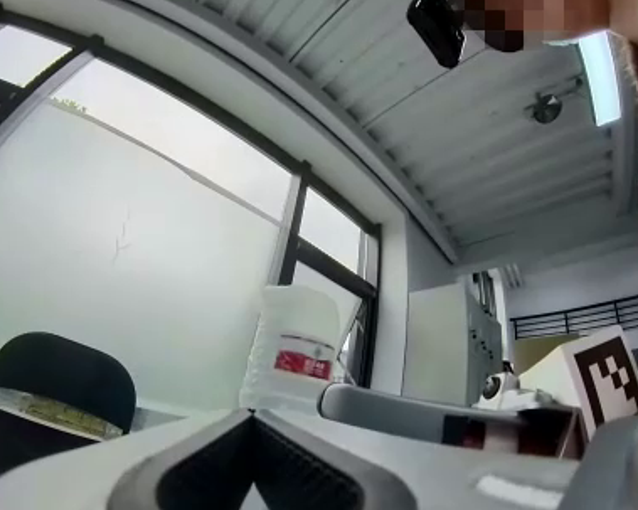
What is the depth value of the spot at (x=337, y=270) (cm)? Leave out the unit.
177.7
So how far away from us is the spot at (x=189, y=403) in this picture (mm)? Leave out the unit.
902
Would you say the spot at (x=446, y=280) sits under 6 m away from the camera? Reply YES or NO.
YES
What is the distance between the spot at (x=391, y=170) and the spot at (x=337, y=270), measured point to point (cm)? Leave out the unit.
89.8
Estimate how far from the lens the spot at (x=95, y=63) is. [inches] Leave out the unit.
38.0
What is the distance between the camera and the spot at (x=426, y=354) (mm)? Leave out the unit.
1534
